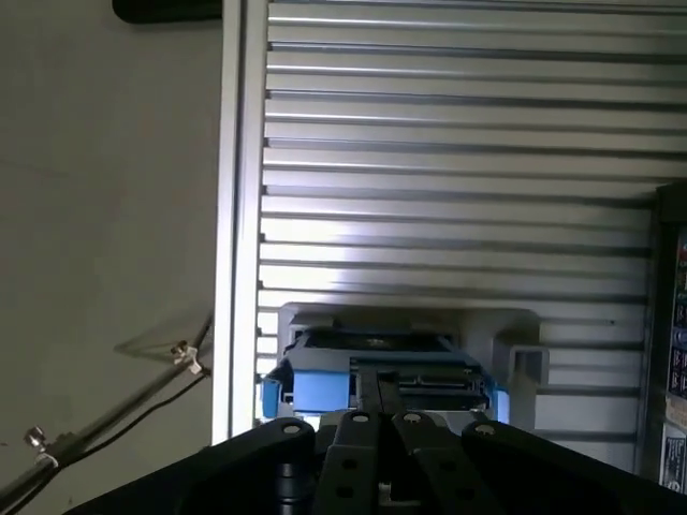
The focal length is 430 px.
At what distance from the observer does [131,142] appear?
3.781 feet

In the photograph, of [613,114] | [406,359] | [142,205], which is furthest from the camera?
[142,205]

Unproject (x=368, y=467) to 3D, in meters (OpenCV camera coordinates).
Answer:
(0.005, 0.043, 0.090)

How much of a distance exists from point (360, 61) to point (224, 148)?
13.4cm

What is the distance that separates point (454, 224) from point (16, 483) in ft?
1.55

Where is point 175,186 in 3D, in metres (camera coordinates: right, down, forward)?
(-0.456, -0.211, 1.154)

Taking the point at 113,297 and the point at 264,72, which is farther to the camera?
the point at 113,297

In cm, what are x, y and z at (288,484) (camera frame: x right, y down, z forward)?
(-1.4, 5.5, 10.6)

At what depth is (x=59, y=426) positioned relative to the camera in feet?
3.85

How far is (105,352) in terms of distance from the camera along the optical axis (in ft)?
3.81

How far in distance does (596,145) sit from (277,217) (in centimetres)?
27.0

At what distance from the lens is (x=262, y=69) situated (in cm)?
35.4

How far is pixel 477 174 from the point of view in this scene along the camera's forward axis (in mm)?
350

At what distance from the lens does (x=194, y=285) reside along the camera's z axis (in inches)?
45.49

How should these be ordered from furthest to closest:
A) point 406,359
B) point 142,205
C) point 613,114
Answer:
point 142,205
point 613,114
point 406,359

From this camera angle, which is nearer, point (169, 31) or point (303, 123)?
point (303, 123)

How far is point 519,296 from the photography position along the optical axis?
35.3cm

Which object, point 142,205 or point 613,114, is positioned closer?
point 613,114

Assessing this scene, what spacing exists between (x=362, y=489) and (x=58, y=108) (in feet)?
4.62

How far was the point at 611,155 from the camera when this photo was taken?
347 millimetres

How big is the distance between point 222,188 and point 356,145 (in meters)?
0.12

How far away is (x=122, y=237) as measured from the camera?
3.785 ft

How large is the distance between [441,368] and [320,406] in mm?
65
